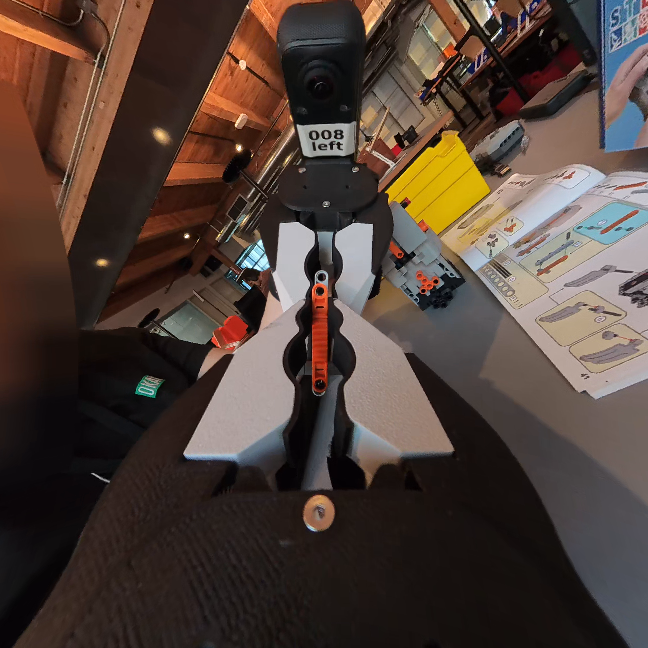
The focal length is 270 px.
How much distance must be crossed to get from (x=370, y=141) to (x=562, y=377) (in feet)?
6.040

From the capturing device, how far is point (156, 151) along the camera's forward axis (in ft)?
8.998

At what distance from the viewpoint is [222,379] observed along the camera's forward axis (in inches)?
3.35

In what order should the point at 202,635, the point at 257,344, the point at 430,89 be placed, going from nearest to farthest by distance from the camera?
the point at 202,635 → the point at 257,344 → the point at 430,89

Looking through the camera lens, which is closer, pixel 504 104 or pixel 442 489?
pixel 442 489

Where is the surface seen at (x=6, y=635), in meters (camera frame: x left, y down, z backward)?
(0.213, 0.208, -0.182)

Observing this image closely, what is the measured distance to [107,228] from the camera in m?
3.320

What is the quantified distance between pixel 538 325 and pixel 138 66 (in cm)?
358.5

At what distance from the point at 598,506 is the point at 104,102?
12.698 ft

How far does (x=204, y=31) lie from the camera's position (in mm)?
2185

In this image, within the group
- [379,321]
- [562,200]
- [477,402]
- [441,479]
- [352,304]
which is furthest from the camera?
[379,321]

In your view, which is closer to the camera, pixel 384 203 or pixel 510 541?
pixel 510 541

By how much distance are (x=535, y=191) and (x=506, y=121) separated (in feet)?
15.318

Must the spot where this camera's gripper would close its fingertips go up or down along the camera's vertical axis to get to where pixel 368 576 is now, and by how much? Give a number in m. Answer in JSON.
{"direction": "down", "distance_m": 0.053}

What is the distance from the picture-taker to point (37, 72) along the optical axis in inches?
90.65

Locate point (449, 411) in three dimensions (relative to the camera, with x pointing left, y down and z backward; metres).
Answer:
(-0.034, 0.024, -0.074)

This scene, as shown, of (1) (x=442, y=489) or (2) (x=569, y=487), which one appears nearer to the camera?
(1) (x=442, y=489)

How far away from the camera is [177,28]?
2.198 m

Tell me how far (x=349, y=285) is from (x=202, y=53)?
3230mm

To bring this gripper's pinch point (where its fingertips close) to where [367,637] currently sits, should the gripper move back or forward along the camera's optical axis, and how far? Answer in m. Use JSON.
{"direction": "back", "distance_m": 0.116}

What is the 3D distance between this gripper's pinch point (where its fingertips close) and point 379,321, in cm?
27.4

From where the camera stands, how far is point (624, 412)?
12.2 cm

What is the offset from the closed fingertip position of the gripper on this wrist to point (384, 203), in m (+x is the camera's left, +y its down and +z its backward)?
(-0.045, -0.072, -0.039)

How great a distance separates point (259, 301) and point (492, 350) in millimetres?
2679

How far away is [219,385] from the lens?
83 millimetres

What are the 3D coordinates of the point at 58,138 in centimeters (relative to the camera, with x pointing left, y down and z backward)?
(269.6, -188.6, -276.5)

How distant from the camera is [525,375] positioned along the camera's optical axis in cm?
17.0
